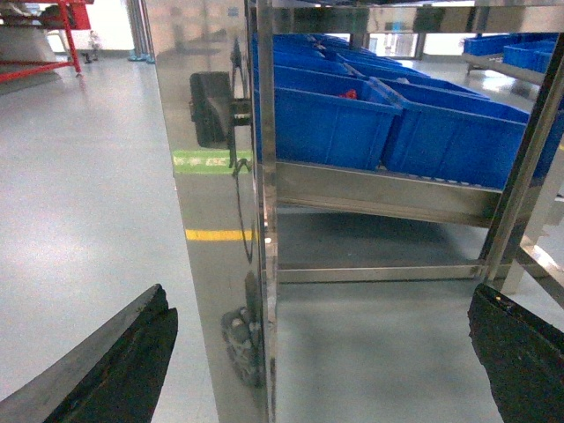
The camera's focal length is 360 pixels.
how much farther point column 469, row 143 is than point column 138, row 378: 0.772 m.
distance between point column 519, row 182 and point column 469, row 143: 0.148 m.
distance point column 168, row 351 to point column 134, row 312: 0.023 m.
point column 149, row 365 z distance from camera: 0.084 m.
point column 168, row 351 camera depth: 0.099 m.
